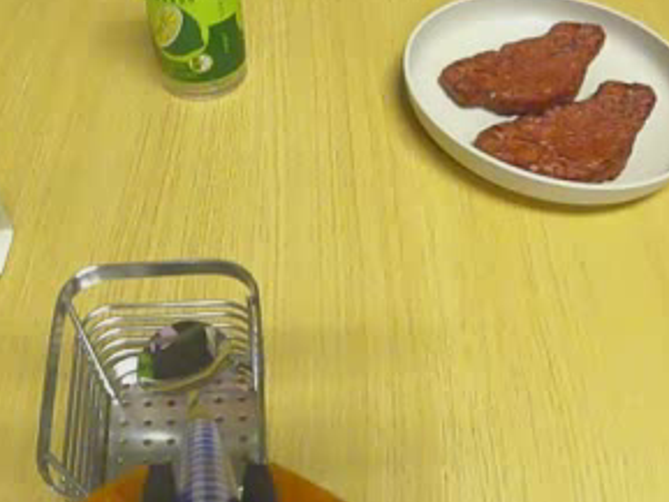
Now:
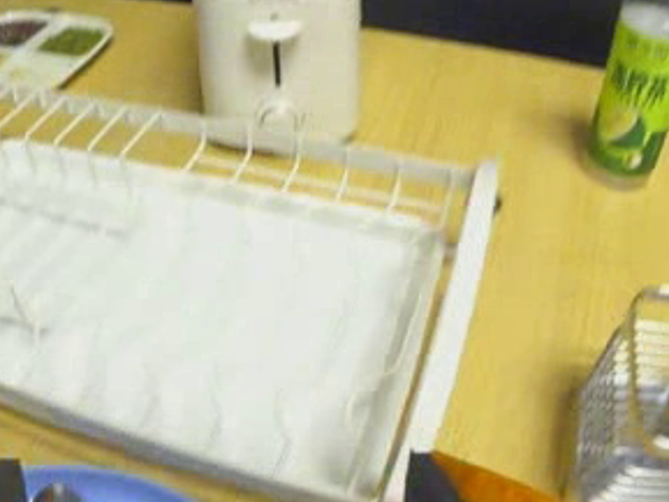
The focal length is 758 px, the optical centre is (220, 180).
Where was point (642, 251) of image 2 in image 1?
[232, 167]
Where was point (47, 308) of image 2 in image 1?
out of view
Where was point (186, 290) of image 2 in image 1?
out of view
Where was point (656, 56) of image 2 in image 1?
out of view
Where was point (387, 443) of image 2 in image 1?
out of view
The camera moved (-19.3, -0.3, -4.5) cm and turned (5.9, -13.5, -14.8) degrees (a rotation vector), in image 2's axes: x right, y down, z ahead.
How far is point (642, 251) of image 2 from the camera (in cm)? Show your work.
Same point in image 1: (232, 167)
Lens distortion: too large to triangulate
Depth ≈ 46.4 cm
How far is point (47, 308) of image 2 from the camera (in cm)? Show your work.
Same point in image 1: out of view, so can't triangulate
Depth ≈ 44.7 cm
